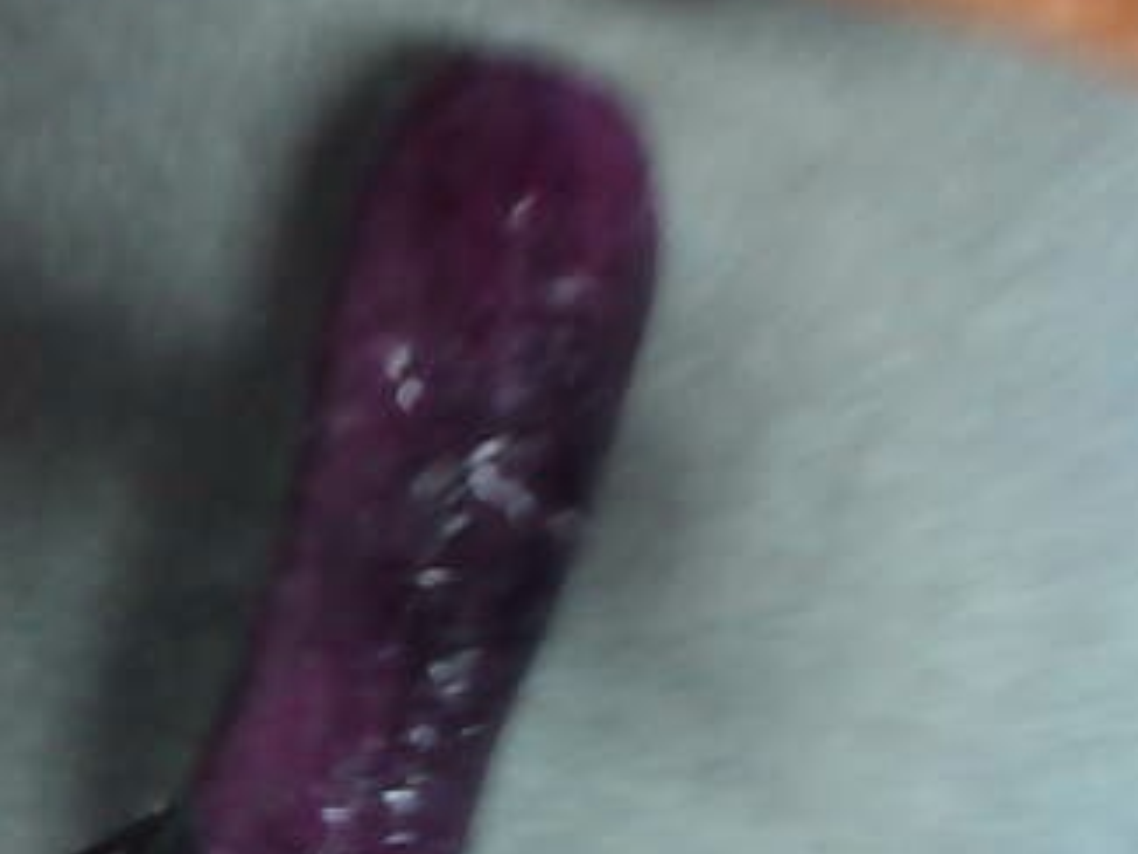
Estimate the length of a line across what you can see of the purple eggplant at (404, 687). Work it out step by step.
Actual span ≈ 2.9 cm
Edges: (253, 645), (506, 716)
Apparent span = √((506 - 253)² + (716 - 645)²) = 263 px
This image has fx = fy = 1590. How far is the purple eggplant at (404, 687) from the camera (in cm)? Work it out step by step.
Distance from the camera = focal length · actual span / apparent span = 1590 · 2.9 / 263 = 17.5 cm
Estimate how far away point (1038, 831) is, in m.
0.22
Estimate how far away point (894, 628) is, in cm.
21.8
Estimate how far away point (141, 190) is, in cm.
20.0
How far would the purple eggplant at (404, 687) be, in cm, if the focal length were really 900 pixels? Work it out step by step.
Distance from the camera = focal length · actual span / apparent span = 900 · 2.9 / 263 = 9.9 cm
